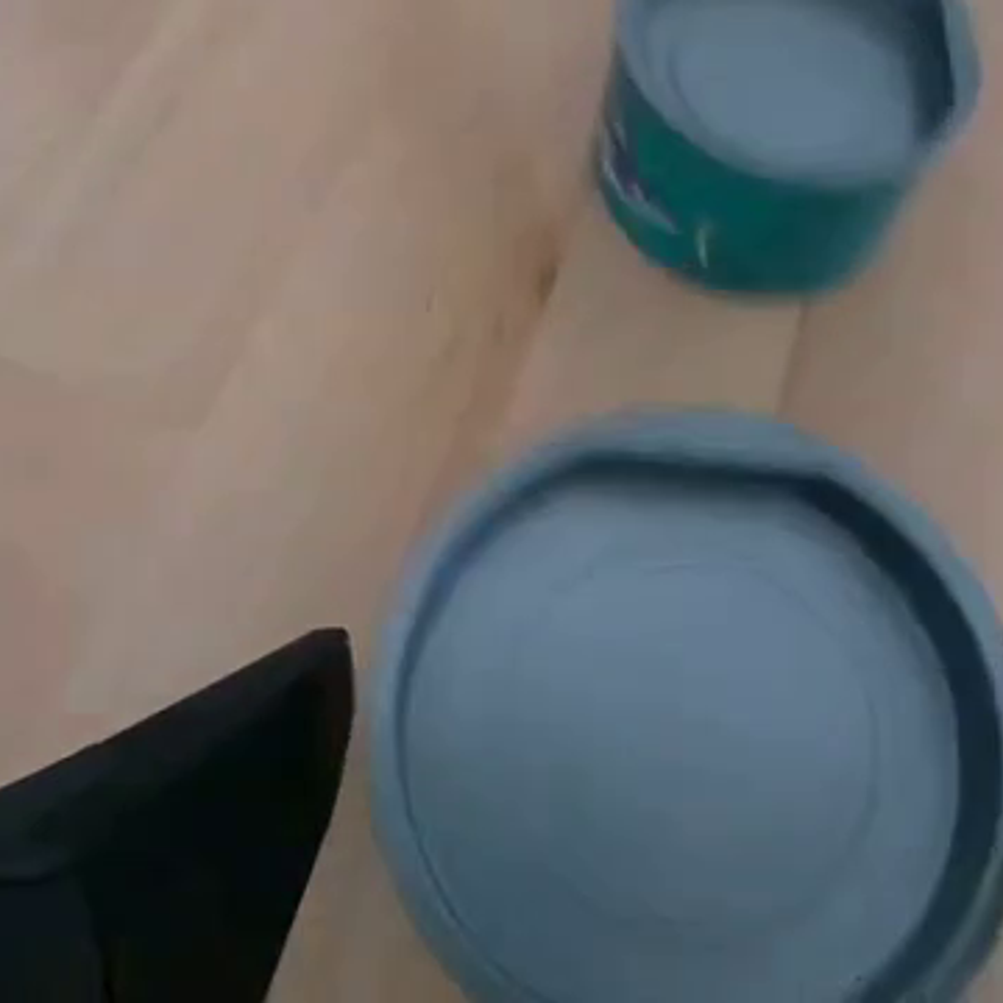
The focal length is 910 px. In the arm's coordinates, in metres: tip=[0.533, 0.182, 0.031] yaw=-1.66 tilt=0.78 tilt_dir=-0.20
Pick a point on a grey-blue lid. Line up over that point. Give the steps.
Grey-blue lid: at (697, 703)
Going straight down, the gripper lands at: (673, 660)
Offset right in the image ≈ 0.000 m
Offset up in the image ≈ -0.008 m
Image right, in the arm's axes = (cos(yaw), sin(yaw)) = (cos(-1.66), sin(-1.66)) = (-0.089, -0.996)
Image up, in the arm's axes = (-sin(yaw), cos(yaw)) = (0.996, -0.089)
Move = offset right · image right + offset up · image up = 0.000 · (-0.089, -0.996) + (-0.008) · (0.996, -0.089) = (-0.008, 0.001) m
Goal = tip + move = (0.533, 0.182) + (-0.008, 0.001) = (0.525, 0.183) m
Distance to move = √((-0.008)² + 0.001²) = 0.008 m
Lined up before moving (within 0.02 m)? 0.008 < 0.02, so yes
